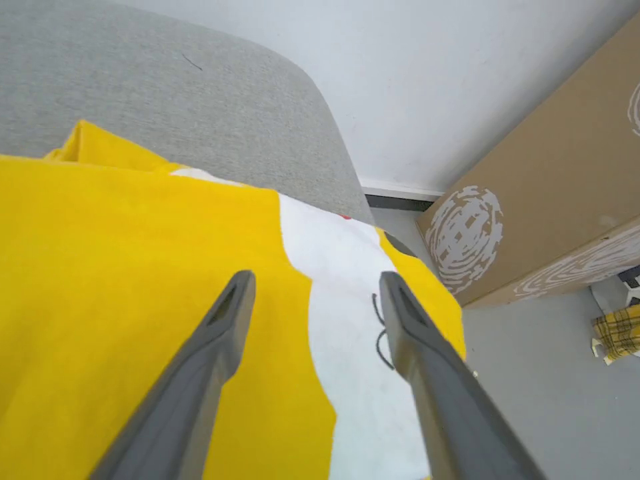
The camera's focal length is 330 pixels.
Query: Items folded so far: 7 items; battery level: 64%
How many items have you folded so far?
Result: 7 items
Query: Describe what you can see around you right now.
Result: A yellow and white piece of fabric with some dark curved lines on it lies in front of my two grey gripper fingers, on a grey surface with a rounded corner. To the right, a brown cardboard box with white scribble-like printed patterns stands on a grey floor, with a bit of yellow and black checked material near it. A plain white wall is in the background.
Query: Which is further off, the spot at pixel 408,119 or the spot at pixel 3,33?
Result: the spot at pixel 408,119
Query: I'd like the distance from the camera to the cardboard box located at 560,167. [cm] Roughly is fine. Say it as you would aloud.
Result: fifty-three centimetres
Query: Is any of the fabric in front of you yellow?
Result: Yes, much of it is.
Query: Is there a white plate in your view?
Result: No, I don't see a white plate.
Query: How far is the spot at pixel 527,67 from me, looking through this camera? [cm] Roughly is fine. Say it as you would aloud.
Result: fifty-five centimetres
